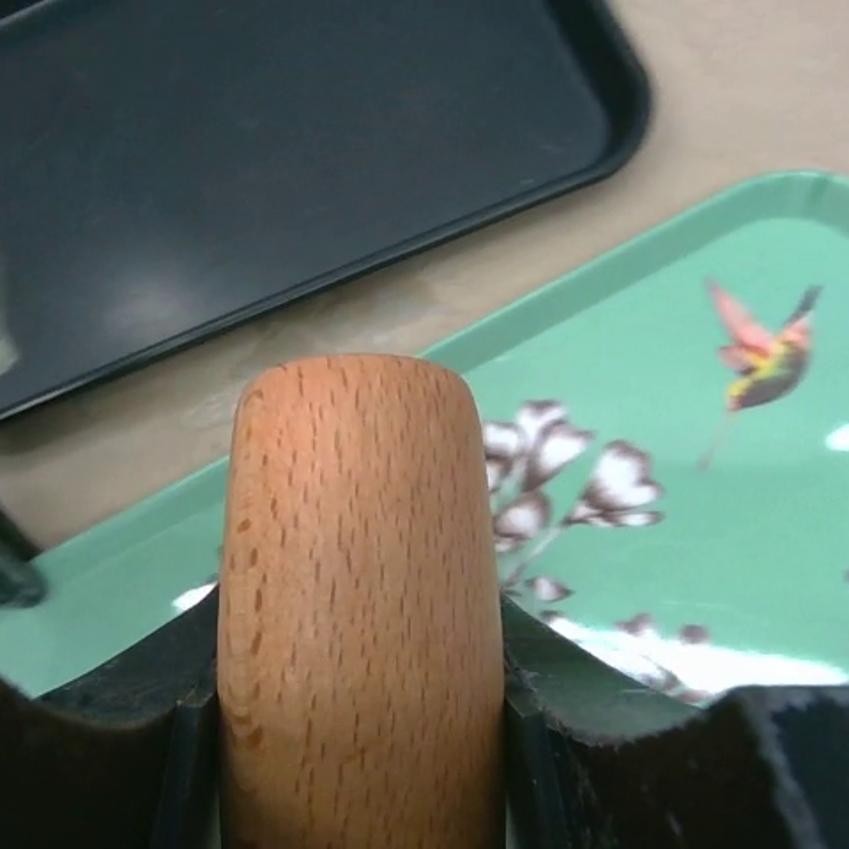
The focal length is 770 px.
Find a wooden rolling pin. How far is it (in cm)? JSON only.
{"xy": [361, 658], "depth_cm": 8.2}
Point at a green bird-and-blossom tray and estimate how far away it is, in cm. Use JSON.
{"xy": [798, 469], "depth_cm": 27.4}
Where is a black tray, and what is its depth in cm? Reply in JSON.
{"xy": [211, 151], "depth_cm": 35.2}
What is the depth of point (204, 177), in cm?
34.9
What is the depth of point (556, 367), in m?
0.30
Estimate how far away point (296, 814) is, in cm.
7.8
